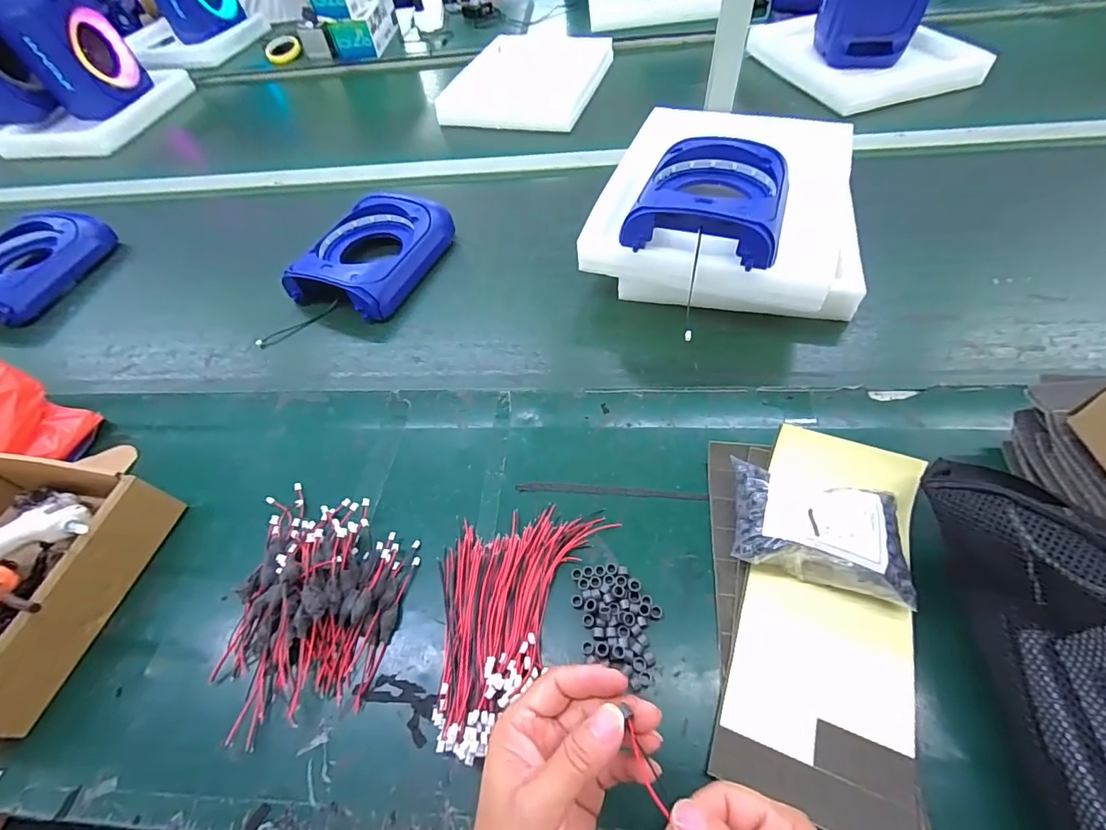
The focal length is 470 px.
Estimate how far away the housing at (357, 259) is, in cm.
70.4
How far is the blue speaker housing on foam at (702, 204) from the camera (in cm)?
56.4
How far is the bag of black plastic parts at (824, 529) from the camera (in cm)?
39.7
